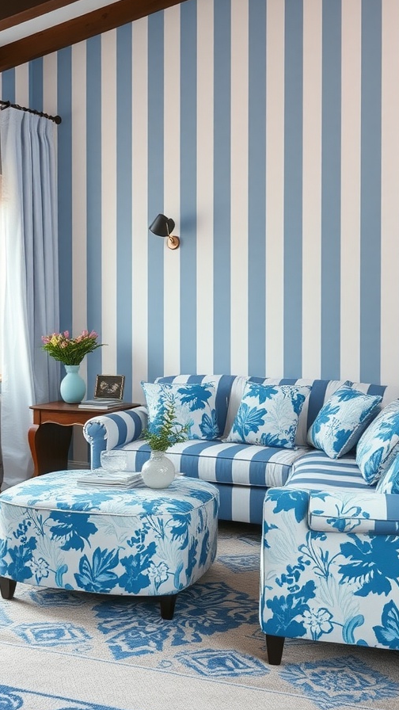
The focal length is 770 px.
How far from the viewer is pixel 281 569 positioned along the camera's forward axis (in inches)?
102

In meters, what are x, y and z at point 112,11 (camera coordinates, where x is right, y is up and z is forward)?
(-0.59, 2.32, 5.12)

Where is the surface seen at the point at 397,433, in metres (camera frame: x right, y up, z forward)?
(0.84, -0.33, 3.24)

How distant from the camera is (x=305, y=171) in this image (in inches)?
187

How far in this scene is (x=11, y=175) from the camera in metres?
5.18

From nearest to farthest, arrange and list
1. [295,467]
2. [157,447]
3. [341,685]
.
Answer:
1. [341,685]
2. [157,447]
3. [295,467]

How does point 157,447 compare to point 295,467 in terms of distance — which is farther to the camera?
point 295,467

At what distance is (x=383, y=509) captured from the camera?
2.50 meters

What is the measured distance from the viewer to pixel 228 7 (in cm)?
493

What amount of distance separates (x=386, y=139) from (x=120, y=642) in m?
3.21

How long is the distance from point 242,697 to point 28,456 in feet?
10.4

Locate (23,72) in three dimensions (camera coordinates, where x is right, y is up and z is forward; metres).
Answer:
(-1.27, 2.03, 5.47)

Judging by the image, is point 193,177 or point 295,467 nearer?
point 295,467

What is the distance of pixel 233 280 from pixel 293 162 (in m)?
0.83

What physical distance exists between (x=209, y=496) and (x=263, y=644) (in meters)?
0.71

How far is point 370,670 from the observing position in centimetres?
259

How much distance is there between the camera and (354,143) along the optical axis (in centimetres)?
461

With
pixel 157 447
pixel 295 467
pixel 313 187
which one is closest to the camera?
pixel 157 447

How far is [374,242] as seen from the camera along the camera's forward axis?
4.57m

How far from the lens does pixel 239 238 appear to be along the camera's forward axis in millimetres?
4966

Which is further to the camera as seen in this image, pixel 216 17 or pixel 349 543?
pixel 216 17

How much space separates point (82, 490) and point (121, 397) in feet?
6.53

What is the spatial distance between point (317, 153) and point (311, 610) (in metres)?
3.03
